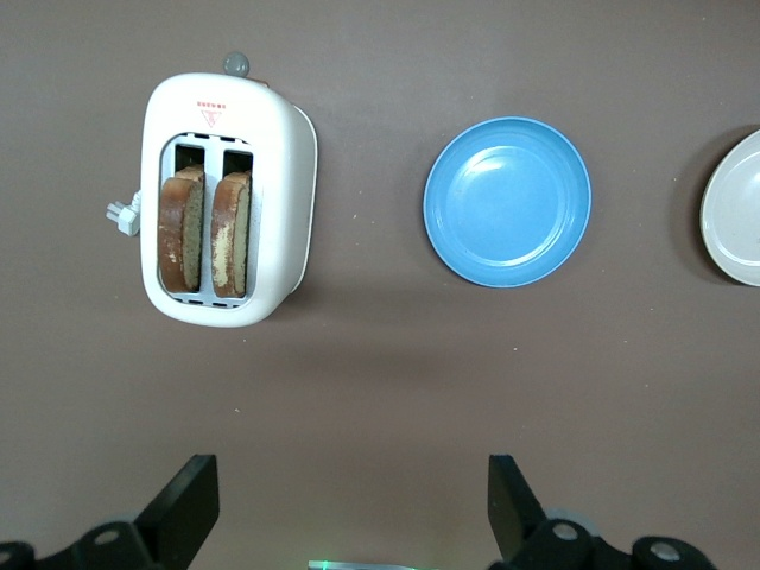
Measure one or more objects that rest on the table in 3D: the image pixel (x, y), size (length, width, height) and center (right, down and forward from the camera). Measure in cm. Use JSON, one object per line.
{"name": "white toaster", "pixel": [229, 164], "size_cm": [21.1, 13.4, 20.6], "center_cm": [-14.1, -8.0, 45.7]}
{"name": "blue plate", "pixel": [507, 201], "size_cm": [19.2, 19.1, 2.0], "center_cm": [15.0, -9.7, 55.1]}

